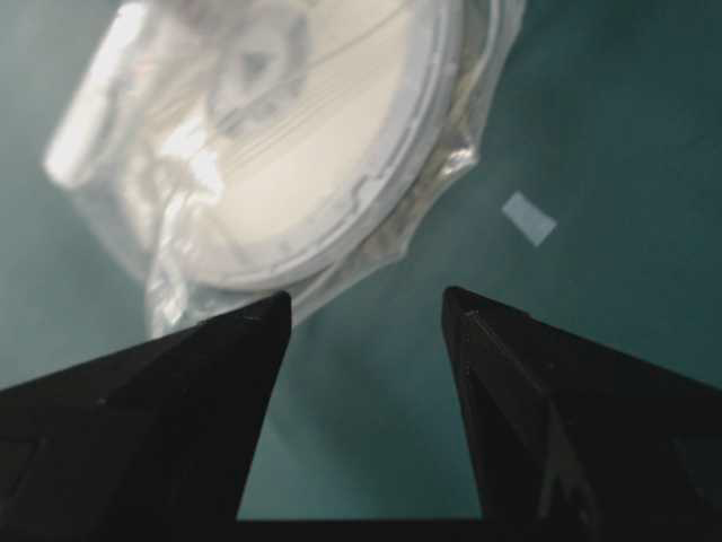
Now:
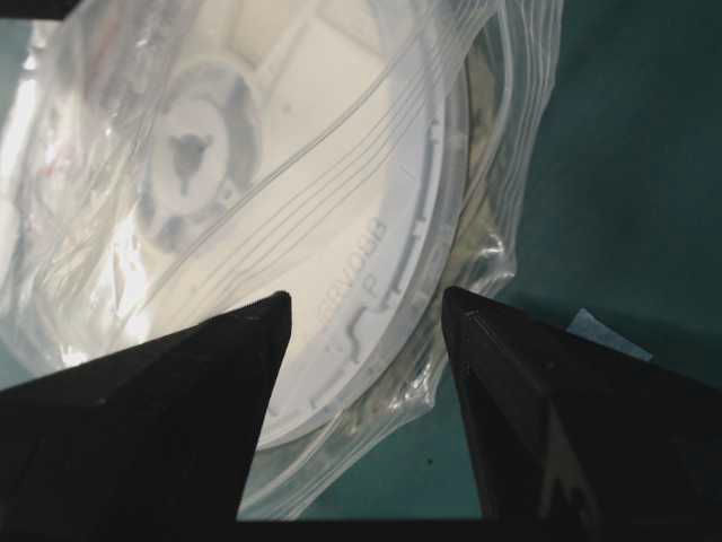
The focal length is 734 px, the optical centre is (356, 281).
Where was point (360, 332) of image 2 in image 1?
[361, 194]
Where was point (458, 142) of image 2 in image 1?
[450, 70]
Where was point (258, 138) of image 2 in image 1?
[309, 57]
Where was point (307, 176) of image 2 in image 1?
[340, 86]
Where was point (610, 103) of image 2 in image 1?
[553, 49]
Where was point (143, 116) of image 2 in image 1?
[224, 36]
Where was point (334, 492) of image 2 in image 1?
[324, 313]
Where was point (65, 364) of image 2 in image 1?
[130, 221]
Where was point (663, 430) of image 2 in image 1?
on the gripper
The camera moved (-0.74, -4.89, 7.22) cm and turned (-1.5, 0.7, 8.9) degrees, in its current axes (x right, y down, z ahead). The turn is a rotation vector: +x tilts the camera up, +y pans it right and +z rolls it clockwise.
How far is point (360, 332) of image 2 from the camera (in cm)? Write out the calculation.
In image 1: (361, 194)
Lens distortion: small
With the camera's turn undone = (361, 194) rotated by (1.5, -0.7, -8.9) degrees = (337, 175)
Shift in y = 175 - 332 = -157 px
Pixels from centre = 175 - 281 = -106 px
Depth = (focal length * move down - pixels from centre * move ahead) / shift = (734 * (-4.89) - (-106) * 7.22) / (-157) = (-3589.26 - (-765.32)) / (-157) = -2823.94 / (-157) = 18.0 cm
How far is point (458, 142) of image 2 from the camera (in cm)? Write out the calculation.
In image 1: (450, 70)
Lens distortion: small
With the camera's turn undone = (450, 70) rotated by (1.5, -0.7, -8.9) degrees = (406, 38)
Shift in y = 38 - 142 = -104 px
Pixels from centre = 38 - 281 = -243 px
Depth = (focal length * move down - pixels from centre * move ahead) / shift = (734 * (-4.89) - (-243) * 7.22) / (-104) = (-3589.26 - (-1754.46)) / (-104) = -1834.8 / (-104) = 17.6 cm
